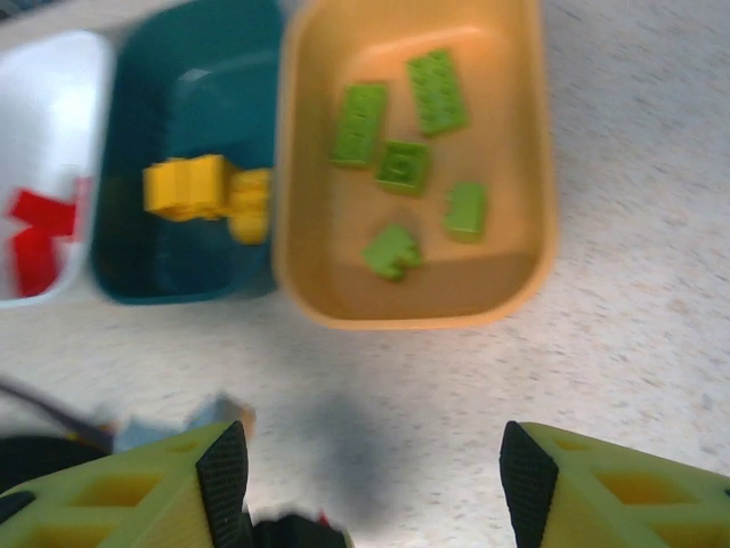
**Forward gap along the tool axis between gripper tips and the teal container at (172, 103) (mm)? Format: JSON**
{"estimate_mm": 375}

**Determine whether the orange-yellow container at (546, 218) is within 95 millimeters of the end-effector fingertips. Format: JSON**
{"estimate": false}

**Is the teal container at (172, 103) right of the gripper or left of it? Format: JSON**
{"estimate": "left"}

